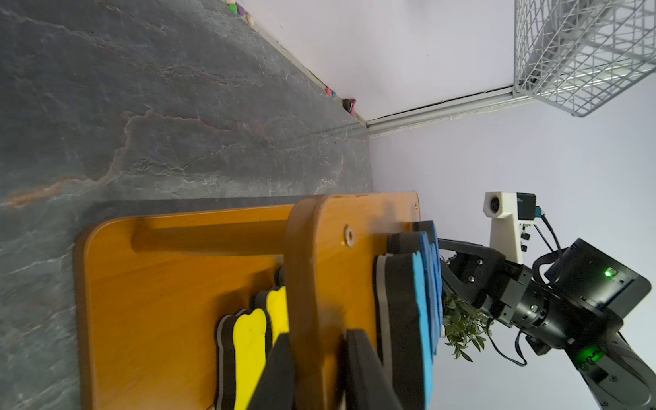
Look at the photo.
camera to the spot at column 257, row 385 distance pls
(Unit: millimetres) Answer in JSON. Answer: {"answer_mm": 68}
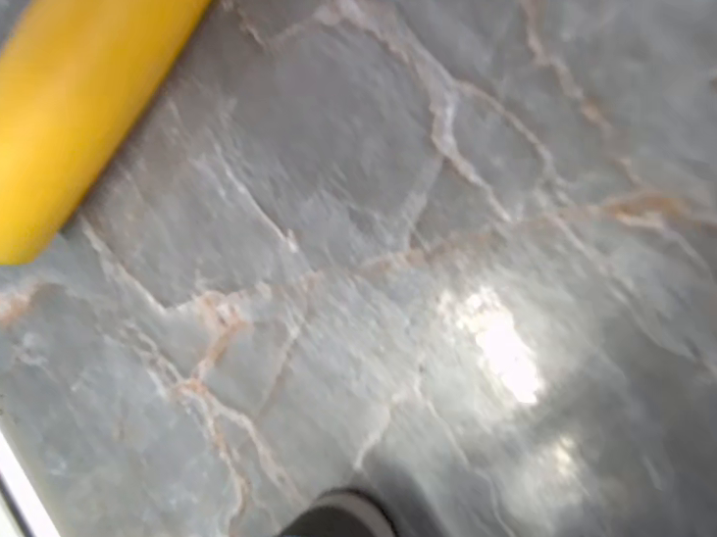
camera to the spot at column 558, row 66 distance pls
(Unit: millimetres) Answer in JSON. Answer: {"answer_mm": 93}
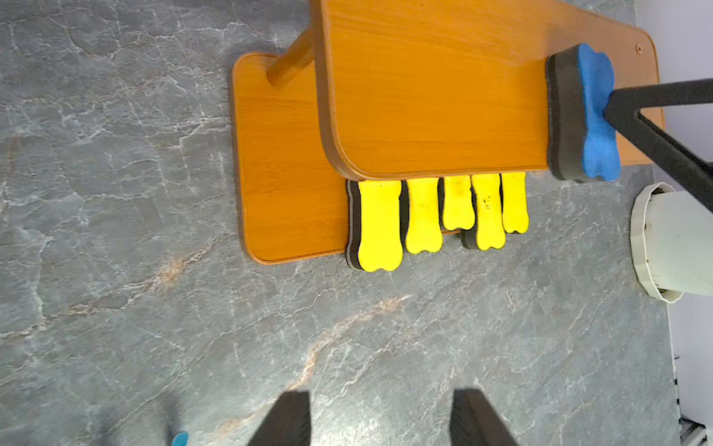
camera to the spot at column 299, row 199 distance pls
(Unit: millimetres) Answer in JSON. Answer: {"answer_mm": 280}
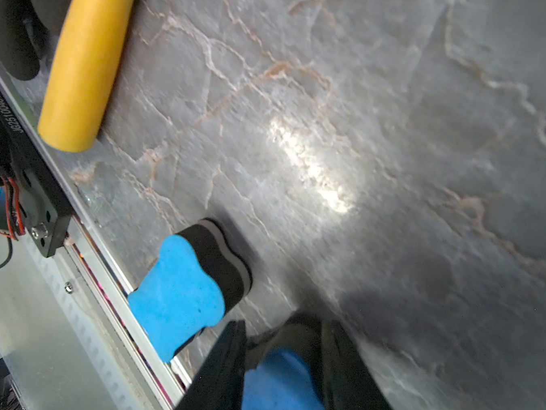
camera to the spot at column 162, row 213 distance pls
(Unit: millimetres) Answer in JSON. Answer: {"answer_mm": 147}
